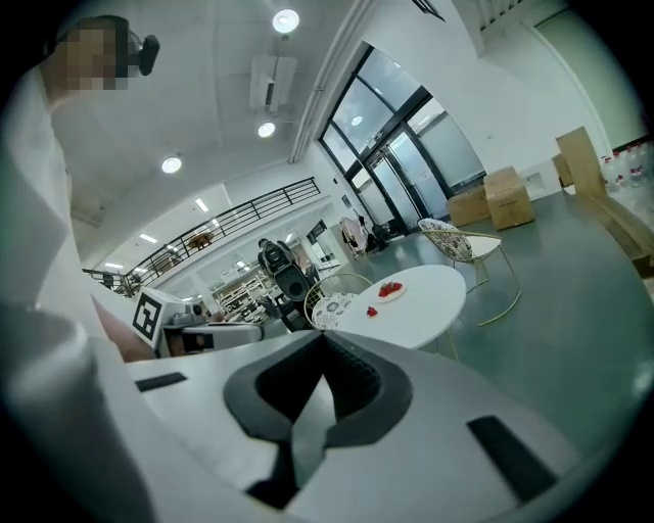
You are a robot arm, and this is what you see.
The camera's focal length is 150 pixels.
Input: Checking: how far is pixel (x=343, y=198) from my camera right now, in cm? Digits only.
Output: 513.3
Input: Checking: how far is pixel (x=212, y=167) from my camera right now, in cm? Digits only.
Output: 402.4
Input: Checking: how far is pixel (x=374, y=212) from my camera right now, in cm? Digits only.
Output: 491.9
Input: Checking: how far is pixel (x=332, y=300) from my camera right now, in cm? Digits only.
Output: 119.3
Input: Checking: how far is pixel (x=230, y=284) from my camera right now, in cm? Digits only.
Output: 439.8
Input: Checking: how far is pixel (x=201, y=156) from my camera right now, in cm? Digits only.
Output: 364.4
